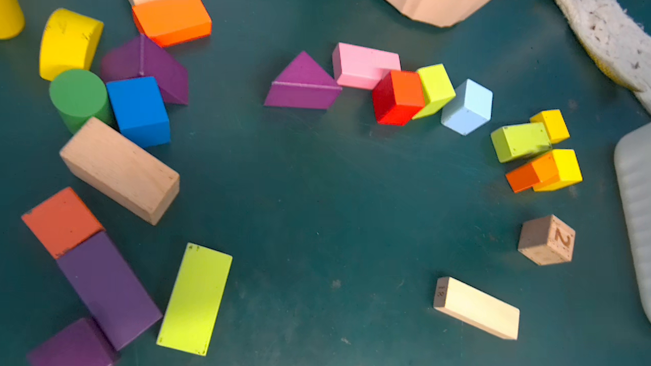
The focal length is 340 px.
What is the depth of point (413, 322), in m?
0.27
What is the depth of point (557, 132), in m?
0.35
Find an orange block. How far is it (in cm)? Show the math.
Pixel: (172, 21)
Endpoints: (138, 29), (206, 12)
Span in pixels = sqrt((206 - 138)^2 + (29 - 12)^2) = 70 px
Physical span ≈ 5.1 cm
Depth = focal length * physical span / span in pixels = 340 * 5.1 / 70 = 24.8 cm
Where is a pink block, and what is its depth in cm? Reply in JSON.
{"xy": [362, 64], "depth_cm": 29.0}
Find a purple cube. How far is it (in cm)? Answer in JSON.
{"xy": [70, 361], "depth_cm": 17.3}
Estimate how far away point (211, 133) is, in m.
0.25
